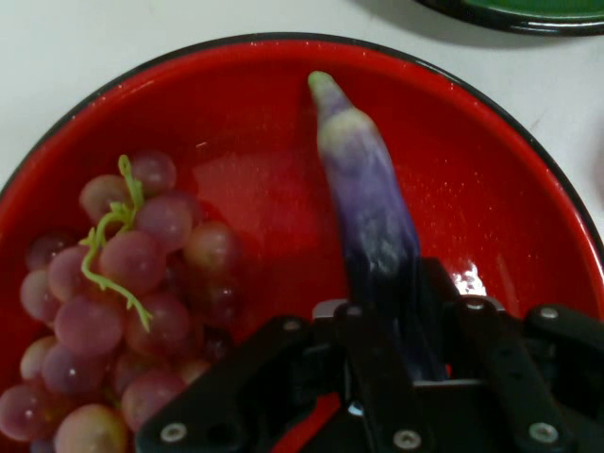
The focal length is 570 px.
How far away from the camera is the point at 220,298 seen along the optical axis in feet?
0.696

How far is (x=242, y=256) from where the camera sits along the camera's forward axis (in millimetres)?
217

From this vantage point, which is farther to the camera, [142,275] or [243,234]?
[243,234]

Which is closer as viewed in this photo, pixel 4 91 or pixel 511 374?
pixel 511 374

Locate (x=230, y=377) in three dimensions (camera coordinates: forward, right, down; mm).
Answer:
(121, -15, 32)

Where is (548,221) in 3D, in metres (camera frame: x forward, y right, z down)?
(0.205, 0.088, -0.002)

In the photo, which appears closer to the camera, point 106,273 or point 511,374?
point 511,374

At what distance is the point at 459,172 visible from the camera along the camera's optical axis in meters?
0.221

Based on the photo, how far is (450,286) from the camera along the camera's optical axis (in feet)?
0.550

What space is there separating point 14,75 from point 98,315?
136 millimetres

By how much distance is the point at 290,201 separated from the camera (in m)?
0.241

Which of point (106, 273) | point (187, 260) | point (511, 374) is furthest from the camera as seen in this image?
point (187, 260)

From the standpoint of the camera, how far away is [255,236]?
24.2 centimetres

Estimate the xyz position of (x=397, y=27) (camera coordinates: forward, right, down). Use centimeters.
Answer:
(23.8, 3.9, -8.2)

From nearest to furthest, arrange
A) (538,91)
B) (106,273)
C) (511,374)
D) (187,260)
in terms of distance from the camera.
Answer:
(511,374), (106,273), (187,260), (538,91)

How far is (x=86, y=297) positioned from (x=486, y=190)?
14.7 cm

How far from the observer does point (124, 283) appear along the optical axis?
18.2 cm

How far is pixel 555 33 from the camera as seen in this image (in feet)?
0.674

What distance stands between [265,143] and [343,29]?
0.058 meters

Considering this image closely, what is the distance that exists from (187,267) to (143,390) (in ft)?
0.154

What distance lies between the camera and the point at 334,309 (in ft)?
0.526

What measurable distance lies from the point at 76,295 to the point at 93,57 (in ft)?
0.391

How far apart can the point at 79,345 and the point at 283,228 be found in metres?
0.095
